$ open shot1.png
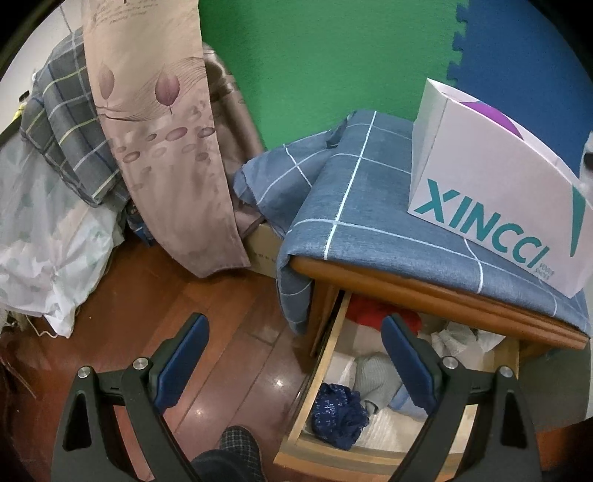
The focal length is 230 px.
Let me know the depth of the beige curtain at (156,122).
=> It's about 15.1 inches away.
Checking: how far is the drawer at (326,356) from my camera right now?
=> Somewhere near 10.5 inches.
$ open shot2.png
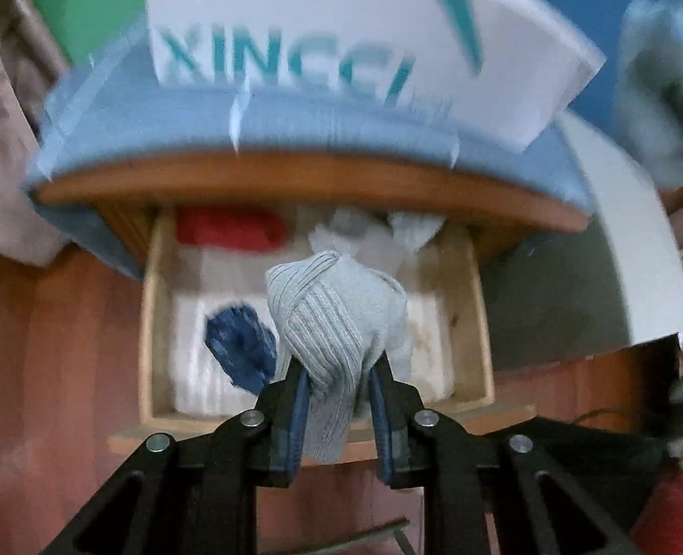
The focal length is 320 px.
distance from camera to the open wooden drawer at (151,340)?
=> Somewhere near 9.7 inches.
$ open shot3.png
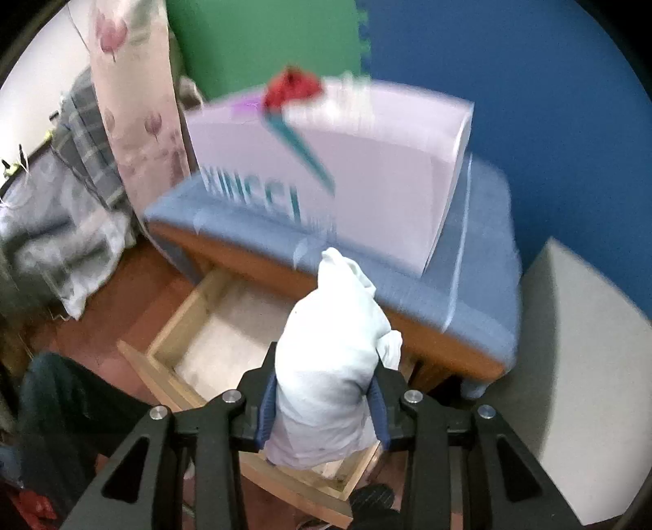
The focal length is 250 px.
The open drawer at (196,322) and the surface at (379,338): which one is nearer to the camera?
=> The surface at (379,338) is closest.
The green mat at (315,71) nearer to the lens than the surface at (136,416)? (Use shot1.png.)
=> no
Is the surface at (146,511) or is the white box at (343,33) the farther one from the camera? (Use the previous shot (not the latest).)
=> The white box at (343,33) lies farther out.
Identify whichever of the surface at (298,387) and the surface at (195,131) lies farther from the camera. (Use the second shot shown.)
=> The surface at (195,131) is deeper.
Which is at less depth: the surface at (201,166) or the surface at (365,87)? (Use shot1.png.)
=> Pretty sure it's the surface at (365,87).
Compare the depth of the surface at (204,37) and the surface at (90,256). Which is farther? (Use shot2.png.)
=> The surface at (90,256).
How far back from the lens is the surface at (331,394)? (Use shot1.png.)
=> Around 10.3 inches.
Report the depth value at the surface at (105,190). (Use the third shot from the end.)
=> It's 19.2 inches away.
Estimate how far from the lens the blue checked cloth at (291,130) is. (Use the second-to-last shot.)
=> Looks like 6.0 inches.
